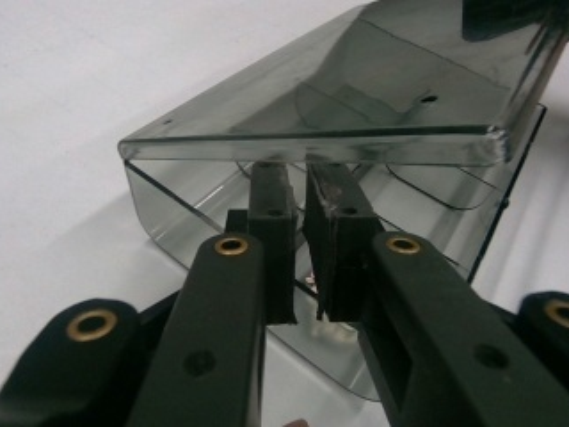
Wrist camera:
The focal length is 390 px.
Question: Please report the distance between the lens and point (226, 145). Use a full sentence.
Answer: Along the camera's viewing axis, point (226, 145) is 4.3 in out.

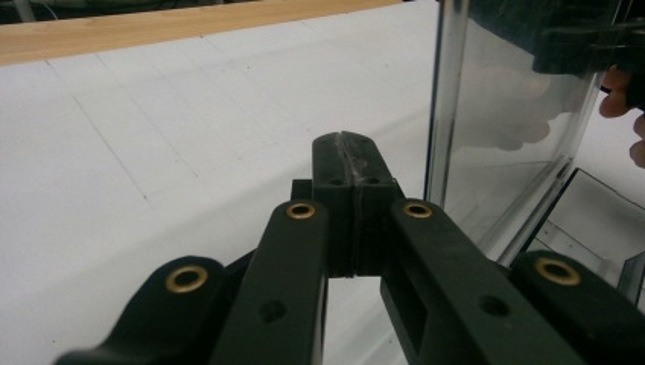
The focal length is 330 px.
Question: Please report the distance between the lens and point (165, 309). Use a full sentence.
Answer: Along the camera's viewing axis, point (165, 309) is 2.2 in out.

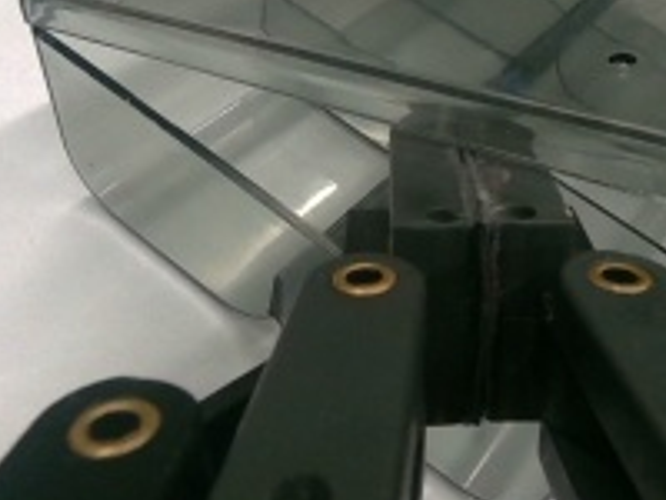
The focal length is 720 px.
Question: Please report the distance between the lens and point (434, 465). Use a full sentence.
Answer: Along the camera's viewing axis, point (434, 465) is 5.5 in out.

